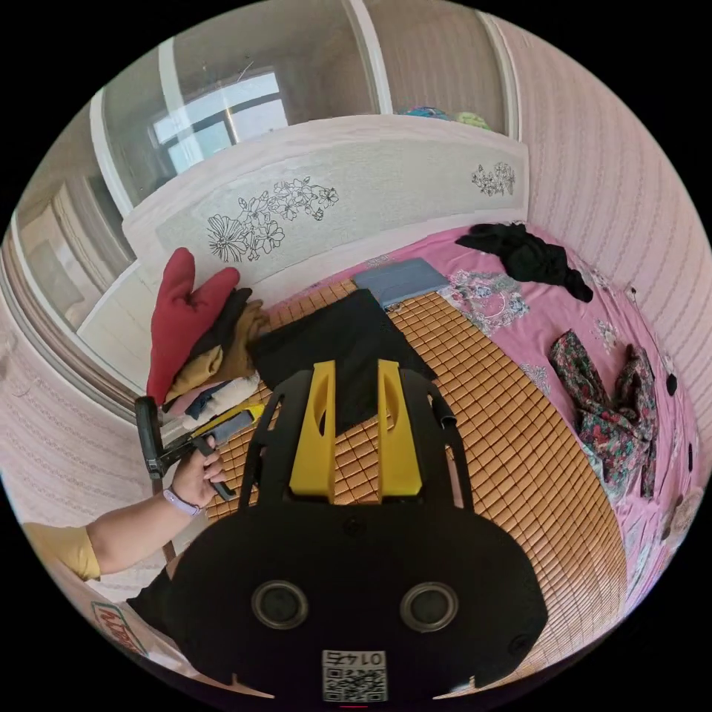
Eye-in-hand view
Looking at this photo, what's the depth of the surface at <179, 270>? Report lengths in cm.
The surface at <179, 270> sits about 26.7 cm away.
